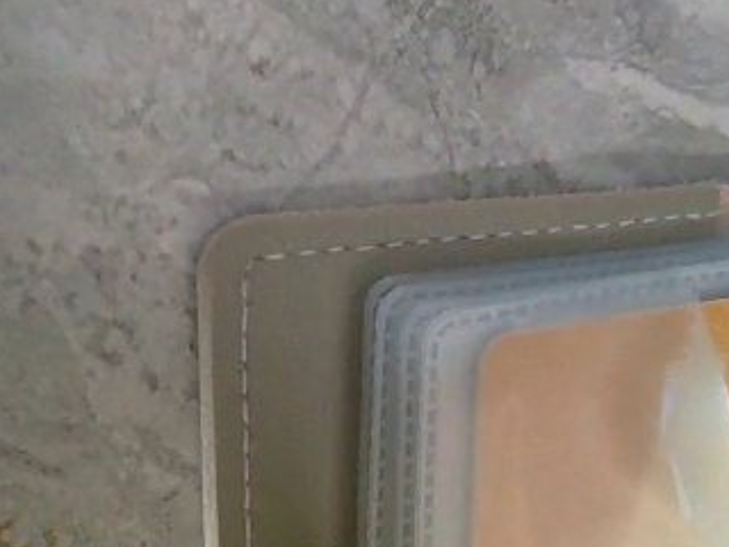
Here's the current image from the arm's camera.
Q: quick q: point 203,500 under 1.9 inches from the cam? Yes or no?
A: No.
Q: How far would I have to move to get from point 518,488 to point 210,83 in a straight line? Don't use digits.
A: Two inches.
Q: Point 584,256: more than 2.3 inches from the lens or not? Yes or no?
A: Yes.
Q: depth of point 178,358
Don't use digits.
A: Three inches.
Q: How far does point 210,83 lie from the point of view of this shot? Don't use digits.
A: Three inches.
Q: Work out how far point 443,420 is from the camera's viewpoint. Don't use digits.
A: Three inches.
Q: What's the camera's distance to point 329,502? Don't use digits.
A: Three inches.
